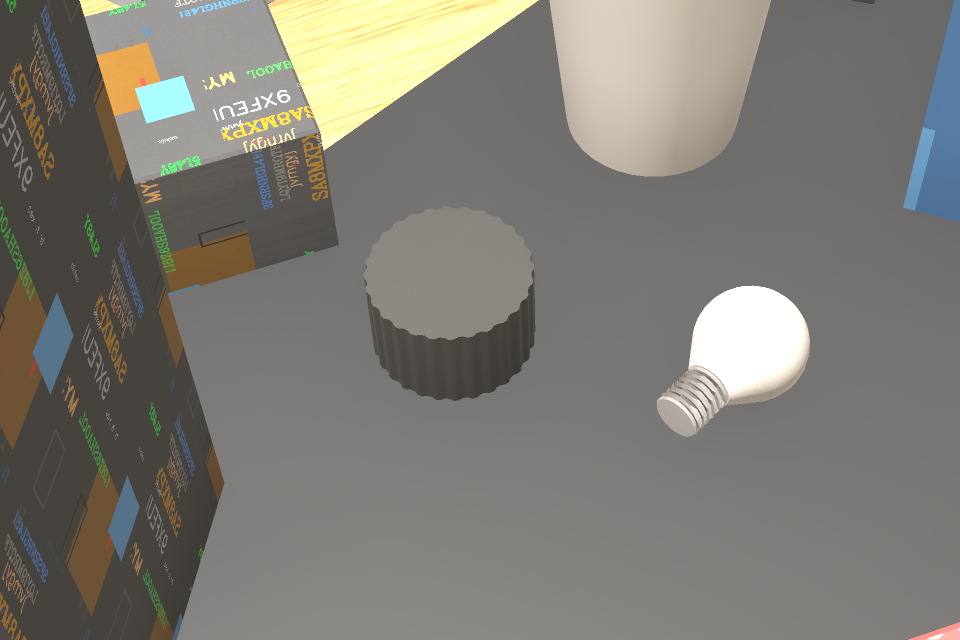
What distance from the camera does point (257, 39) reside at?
42.2 cm

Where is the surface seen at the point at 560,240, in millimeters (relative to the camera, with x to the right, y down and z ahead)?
(21, -20, 437)

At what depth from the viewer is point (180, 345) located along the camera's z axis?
350mm

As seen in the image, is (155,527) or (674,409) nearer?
(155,527)

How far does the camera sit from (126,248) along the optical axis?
0.311 m

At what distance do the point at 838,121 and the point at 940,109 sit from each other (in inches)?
2.07

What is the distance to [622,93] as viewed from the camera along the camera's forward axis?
0.422 meters

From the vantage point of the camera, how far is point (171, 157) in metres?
0.399

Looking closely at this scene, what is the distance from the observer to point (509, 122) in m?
0.462

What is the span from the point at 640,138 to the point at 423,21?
0.090 metres

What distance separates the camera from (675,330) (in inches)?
16.45

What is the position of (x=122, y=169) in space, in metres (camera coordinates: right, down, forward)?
(-0.064, -0.027, 0.305)

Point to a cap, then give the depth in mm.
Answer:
[451, 302], 394 mm

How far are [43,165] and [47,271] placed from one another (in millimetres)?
18

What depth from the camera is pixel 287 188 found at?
0.415 m

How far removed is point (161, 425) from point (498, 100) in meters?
0.164

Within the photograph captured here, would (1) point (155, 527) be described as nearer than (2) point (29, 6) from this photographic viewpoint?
No

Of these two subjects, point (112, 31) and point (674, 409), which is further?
point (112, 31)
